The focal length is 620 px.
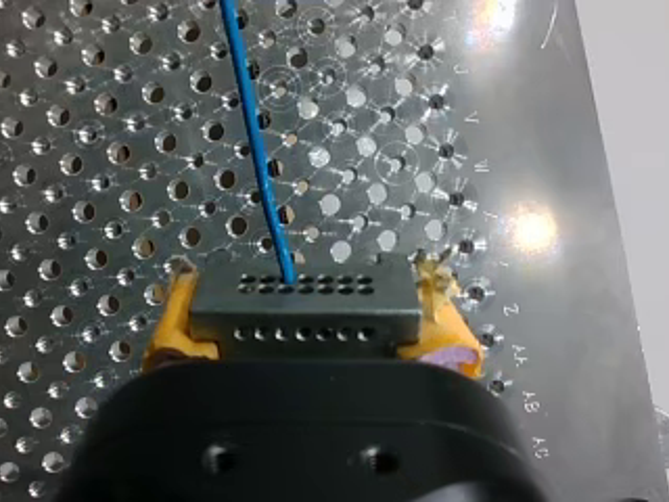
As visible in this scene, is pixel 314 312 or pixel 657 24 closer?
pixel 314 312

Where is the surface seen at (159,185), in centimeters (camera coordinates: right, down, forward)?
(-7.2, -2.7, 25.5)

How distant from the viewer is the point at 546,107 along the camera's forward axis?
10.13 inches

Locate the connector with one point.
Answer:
[312,293]

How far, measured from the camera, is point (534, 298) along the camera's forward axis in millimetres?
264

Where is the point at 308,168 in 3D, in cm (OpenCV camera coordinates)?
(-1.1, -3.4, 25.6)

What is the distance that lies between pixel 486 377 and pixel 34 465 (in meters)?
0.196

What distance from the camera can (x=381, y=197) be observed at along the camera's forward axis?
0.258 meters

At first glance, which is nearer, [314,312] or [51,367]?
[314,312]

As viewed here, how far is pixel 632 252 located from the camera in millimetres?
267

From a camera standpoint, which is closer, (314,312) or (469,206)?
(314,312)

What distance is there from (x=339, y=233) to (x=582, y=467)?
0.467 feet

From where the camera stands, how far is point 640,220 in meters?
0.266

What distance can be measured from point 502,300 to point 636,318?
55 mm

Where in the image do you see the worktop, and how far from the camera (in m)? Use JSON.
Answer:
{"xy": [19, 210], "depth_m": 0.254}

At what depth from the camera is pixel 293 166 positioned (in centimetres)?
25.6

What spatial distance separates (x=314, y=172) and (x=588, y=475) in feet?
0.564

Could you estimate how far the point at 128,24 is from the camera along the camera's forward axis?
0.250 meters

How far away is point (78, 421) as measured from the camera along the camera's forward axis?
10.32 inches
